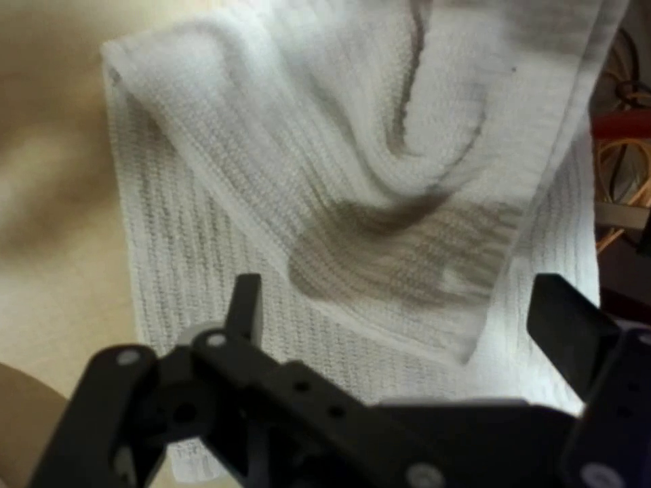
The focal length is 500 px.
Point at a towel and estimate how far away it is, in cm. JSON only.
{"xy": [330, 156], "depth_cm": 19.0}
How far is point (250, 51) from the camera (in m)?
0.181
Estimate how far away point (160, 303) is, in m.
0.203
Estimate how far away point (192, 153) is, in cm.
18.3
